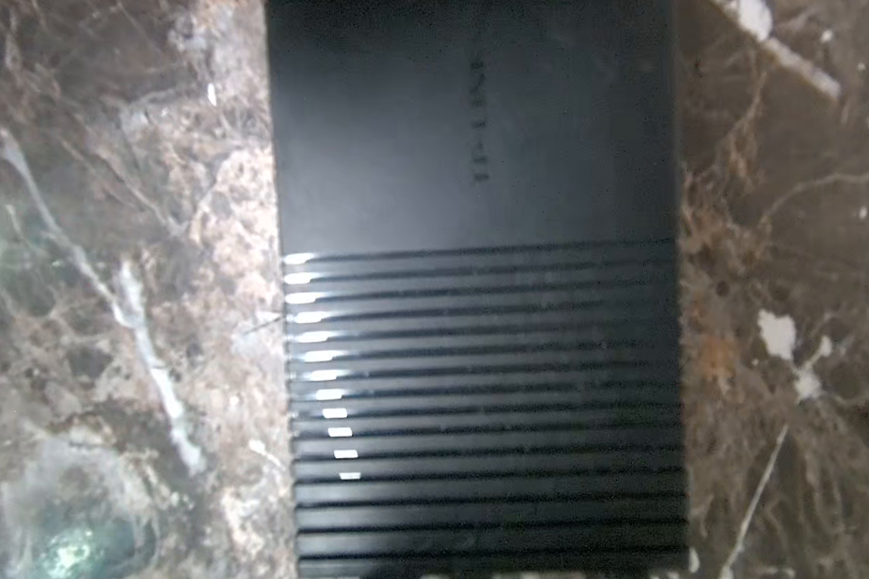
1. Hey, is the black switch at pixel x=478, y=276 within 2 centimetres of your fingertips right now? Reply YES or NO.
NO
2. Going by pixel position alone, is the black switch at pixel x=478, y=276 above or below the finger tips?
above
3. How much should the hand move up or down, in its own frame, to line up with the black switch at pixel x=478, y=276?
5.5 centimetres up
